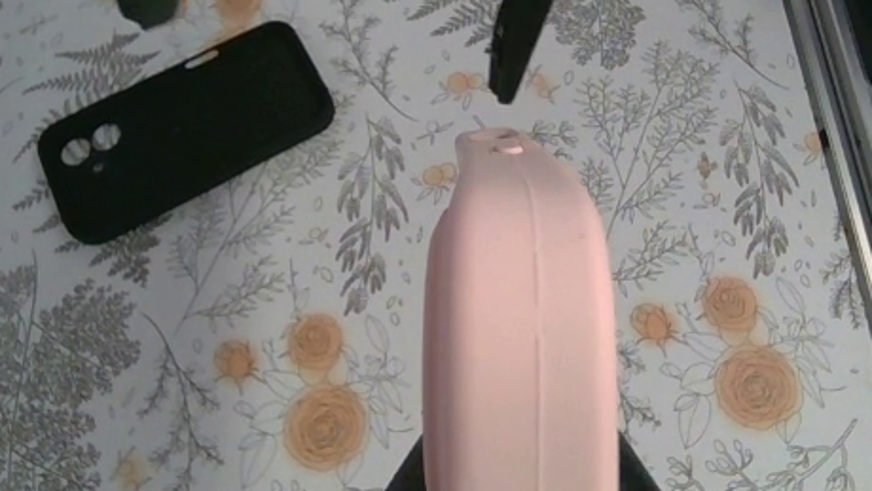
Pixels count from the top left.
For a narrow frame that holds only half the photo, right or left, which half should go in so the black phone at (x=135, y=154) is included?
left
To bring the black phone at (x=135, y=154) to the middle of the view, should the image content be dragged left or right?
right
